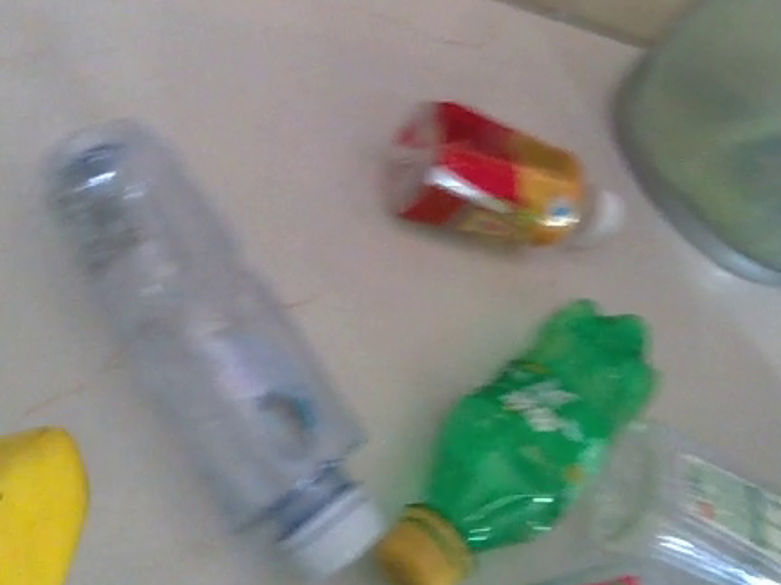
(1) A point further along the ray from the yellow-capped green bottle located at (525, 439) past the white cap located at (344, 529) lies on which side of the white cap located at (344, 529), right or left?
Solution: left
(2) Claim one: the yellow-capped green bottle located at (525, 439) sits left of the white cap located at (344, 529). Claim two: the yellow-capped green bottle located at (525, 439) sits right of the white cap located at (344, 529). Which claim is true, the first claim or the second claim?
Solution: the second claim
